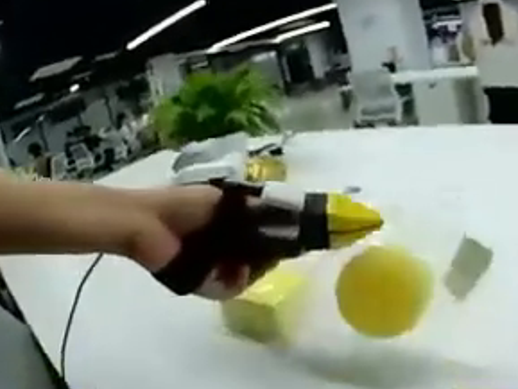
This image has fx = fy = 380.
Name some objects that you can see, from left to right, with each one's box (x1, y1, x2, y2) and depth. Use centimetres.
- green potted plant: [151, 66, 280, 147], 93.6 cm
- yellow box: [222, 262, 308, 342], 37.4 cm
- yellow box: [246, 156, 287, 183], 86.3 cm
- yellow ball: [335, 246, 434, 337], 27.1 cm
- white office chair: [350, 70, 403, 127], 328.8 cm

